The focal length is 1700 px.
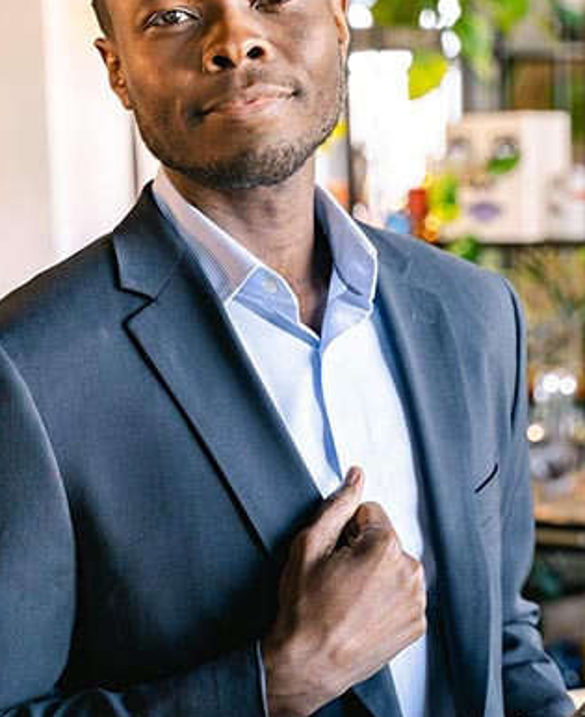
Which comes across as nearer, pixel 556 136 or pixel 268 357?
pixel 268 357

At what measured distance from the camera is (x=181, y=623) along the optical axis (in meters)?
1.34

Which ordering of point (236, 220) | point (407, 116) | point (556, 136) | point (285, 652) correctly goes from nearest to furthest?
point (285, 652) < point (236, 220) < point (556, 136) < point (407, 116)

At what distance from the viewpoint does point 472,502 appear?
1493 millimetres

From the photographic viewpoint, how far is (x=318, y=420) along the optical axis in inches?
57.0

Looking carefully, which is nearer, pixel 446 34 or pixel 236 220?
pixel 236 220

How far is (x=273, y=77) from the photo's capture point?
141 centimetres

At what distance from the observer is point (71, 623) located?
1343 mm

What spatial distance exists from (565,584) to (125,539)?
3.35 m

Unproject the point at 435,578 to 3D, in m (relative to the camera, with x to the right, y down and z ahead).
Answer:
(0.12, 0.19, 1.46)

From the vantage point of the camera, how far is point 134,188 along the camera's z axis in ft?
13.0

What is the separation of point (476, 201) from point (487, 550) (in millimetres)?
2794

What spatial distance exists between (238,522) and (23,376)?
20cm

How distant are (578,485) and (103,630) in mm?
3113

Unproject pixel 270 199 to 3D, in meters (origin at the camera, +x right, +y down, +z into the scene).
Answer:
(-0.02, -0.14, 1.48)

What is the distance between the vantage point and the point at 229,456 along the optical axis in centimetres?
135

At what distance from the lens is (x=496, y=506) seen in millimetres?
1563

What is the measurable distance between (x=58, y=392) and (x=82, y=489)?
8 cm

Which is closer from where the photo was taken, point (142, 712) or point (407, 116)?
point (142, 712)

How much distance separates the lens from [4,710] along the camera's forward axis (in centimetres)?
131

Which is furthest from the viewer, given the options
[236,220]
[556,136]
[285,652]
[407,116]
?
[407,116]

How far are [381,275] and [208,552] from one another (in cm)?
35

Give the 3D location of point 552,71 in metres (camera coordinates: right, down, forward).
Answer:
(1.34, -1.48, 8.85)
